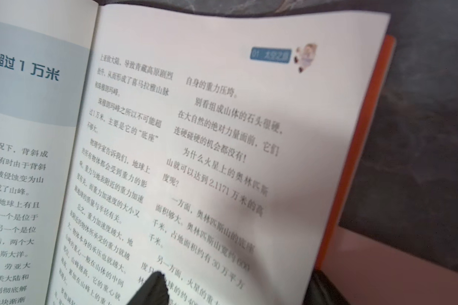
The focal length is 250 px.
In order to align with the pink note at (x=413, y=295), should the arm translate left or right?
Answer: Right.
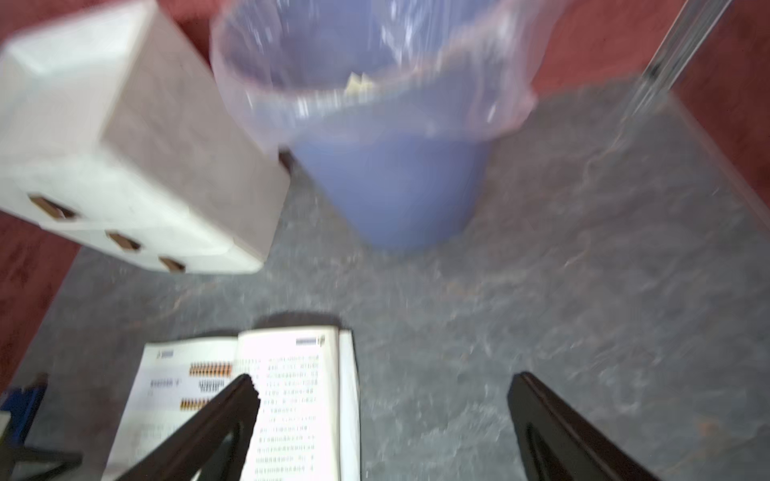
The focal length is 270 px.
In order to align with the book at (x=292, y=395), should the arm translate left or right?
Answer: Left.
